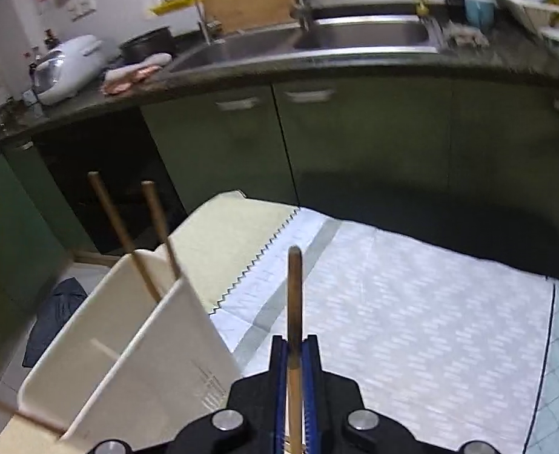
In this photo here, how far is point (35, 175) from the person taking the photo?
1.32 meters

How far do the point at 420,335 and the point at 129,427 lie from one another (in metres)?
0.27

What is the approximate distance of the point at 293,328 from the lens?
121 millimetres

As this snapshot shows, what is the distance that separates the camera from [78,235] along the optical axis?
154.6cm

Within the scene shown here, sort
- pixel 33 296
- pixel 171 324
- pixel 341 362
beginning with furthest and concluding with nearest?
pixel 33 296 → pixel 341 362 → pixel 171 324

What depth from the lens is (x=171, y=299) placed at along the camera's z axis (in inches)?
8.70

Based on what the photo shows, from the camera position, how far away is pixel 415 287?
0.37 meters

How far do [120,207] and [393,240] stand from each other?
3.762ft

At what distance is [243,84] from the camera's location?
0.83 metres

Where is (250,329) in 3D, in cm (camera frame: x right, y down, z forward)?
(-3.1, 10.6, 37.5)

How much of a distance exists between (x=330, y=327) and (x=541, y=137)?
0.69 m

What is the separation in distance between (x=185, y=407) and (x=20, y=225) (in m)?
1.61

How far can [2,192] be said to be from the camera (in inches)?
51.16

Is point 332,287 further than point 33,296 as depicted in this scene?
No

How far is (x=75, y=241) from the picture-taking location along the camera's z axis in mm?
1593

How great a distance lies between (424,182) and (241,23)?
33.72 inches

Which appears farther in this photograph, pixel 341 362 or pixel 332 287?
pixel 332 287

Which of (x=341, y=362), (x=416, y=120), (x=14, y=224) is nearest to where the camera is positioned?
(x=341, y=362)

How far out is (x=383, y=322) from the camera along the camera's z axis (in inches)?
13.68

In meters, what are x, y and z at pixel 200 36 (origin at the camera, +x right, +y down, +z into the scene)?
(-0.317, -0.762, 1.320)

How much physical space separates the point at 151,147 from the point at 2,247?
0.94m

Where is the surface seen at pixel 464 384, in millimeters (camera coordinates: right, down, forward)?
(162, 136, 277)

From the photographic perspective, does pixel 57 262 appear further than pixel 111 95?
Yes
